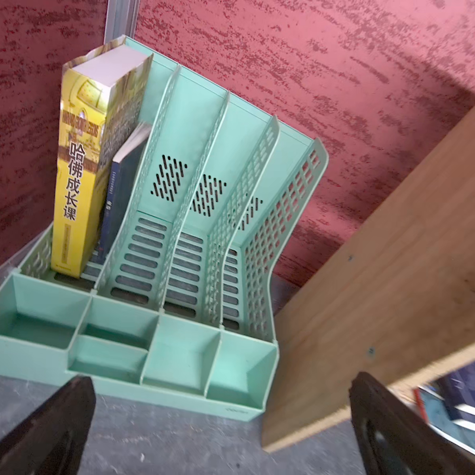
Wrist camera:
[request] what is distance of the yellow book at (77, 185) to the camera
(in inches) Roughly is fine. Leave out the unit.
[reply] 12
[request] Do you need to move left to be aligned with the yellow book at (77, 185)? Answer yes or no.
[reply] Yes.
